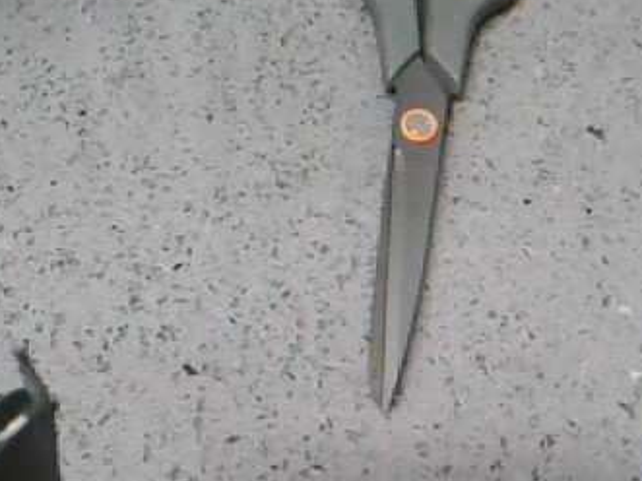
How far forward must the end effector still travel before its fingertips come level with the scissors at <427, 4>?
194 mm
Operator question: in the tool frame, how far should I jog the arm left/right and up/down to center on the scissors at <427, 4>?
20 mm right, then 24 mm up
